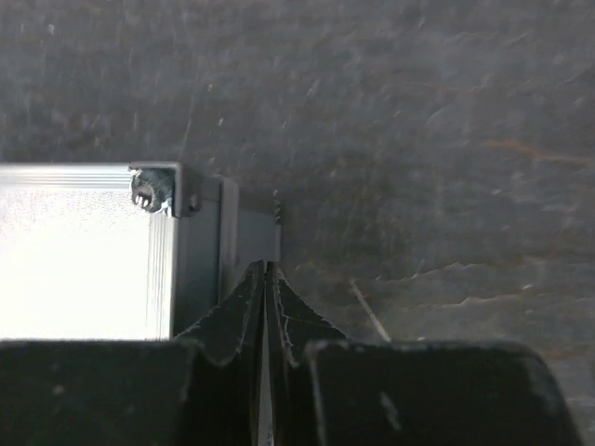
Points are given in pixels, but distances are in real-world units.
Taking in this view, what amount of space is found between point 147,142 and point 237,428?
26.1 cm

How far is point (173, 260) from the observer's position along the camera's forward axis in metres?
0.116

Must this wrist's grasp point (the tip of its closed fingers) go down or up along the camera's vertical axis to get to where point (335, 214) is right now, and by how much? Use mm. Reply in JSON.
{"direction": "up", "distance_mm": 23}

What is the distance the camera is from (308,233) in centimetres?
26.6

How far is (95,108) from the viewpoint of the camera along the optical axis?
11.46 inches

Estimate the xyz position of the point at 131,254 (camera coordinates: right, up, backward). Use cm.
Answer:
(-5.0, -0.9, -11.8)

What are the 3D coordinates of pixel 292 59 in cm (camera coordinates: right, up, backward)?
(-0.4, 11.0, -27.1)

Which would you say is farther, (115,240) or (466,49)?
(466,49)

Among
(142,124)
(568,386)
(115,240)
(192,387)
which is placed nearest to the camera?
(192,387)

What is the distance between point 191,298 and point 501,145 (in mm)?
213

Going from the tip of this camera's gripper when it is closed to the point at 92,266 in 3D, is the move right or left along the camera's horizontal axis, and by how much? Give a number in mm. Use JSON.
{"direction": "left", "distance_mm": 51}

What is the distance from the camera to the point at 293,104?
0.885ft

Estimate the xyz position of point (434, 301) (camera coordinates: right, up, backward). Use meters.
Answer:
(0.084, -0.049, -0.253)

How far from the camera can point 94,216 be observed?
120mm

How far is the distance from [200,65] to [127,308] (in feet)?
0.699

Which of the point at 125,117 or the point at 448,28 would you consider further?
the point at 125,117

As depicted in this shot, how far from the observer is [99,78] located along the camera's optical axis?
29.1 centimetres

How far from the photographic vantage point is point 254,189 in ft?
0.892

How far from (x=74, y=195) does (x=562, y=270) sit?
25.9 cm

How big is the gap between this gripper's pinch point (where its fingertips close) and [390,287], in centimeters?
13.2

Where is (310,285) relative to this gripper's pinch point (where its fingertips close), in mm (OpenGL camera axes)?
(21, -24, -116)

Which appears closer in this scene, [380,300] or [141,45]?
[380,300]

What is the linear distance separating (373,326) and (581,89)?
0.612 feet

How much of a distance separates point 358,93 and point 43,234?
0.206m

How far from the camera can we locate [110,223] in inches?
4.70

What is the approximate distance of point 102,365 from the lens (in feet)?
0.105

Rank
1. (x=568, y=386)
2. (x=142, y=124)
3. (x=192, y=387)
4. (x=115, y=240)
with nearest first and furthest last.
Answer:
1. (x=192, y=387)
2. (x=115, y=240)
3. (x=568, y=386)
4. (x=142, y=124)
